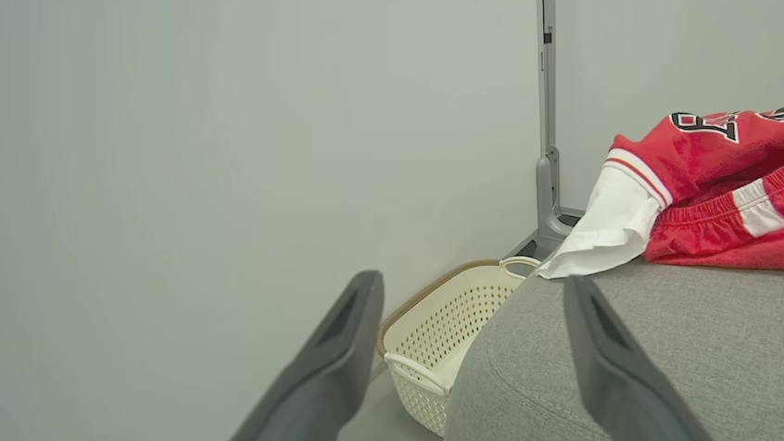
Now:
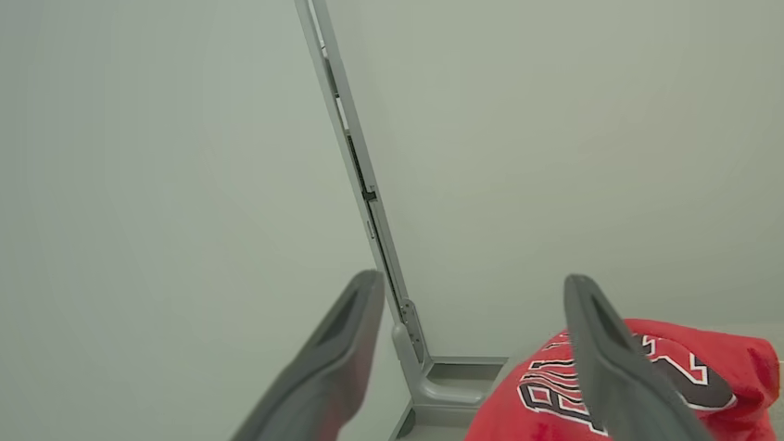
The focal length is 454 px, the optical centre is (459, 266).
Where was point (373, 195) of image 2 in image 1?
[549, 38]
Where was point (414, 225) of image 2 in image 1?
[581, 70]
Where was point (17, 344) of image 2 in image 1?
[310, 27]
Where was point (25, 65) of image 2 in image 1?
out of view
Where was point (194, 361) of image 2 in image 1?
[402, 101]
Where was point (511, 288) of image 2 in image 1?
hidden
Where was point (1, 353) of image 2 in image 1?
[301, 29]
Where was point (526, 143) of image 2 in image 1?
out of view
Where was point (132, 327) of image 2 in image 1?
[372, 53]
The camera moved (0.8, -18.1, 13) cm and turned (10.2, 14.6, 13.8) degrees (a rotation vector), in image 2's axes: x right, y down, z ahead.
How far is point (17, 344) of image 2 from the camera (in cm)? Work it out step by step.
Same point in image 1: (310, 27)
Lens distortion: too large to triangulate
Estimated depth ≈ 34.2 cm
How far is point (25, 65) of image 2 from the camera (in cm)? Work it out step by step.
Same point in image 1: out of view, so can't triangulate
Estimated depth ≈ 35.6 cm
